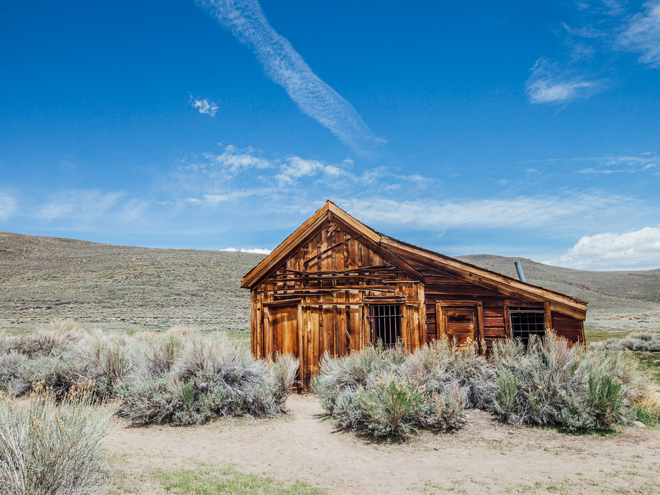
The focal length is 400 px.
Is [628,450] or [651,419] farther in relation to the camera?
[651,419]

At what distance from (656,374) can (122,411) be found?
620 inches

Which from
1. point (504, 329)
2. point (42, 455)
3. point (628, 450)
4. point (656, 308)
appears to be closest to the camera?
point (42, 455)

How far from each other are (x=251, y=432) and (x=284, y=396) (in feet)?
5.23

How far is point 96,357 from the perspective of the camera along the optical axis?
951cm

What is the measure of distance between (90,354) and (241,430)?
4898 mm

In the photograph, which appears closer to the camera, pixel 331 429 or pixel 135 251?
pixel 331 429

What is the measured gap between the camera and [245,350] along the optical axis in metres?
8.98

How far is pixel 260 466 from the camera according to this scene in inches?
217

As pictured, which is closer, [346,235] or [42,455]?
[42,455]

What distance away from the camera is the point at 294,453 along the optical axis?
6.03 meters

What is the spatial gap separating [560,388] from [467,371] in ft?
5.37

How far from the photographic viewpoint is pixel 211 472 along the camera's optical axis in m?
5.24

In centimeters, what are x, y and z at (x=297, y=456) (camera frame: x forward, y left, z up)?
(590, 49, -309)

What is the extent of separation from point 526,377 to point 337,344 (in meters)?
4.31

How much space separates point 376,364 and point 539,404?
9.71ft

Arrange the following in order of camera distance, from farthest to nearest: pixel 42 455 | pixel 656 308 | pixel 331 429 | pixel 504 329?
pixel 656 308 → pixel 504 329 → pixel 331 429 → pixel 42 455

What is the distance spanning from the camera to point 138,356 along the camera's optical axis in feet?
29.8

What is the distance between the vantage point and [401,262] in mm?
10183

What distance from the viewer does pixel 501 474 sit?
519cm

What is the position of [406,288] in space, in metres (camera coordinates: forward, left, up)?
(10.16, -1.91, -1.03)

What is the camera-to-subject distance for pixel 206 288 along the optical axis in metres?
46.3

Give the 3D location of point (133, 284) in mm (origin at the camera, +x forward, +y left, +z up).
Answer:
(44597, 22064, -4231)
